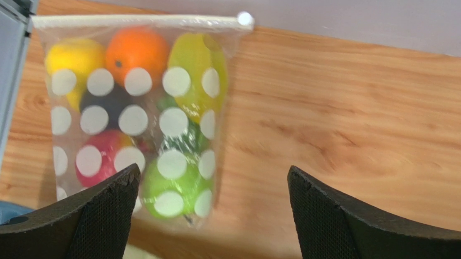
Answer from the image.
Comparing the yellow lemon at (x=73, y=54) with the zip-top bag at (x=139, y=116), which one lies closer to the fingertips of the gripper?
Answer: The zip-top bag
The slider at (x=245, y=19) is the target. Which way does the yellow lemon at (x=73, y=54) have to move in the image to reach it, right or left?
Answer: Right
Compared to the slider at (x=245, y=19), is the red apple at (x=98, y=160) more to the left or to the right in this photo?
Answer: Left
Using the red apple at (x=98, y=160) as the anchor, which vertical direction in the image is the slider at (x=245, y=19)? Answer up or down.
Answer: Up
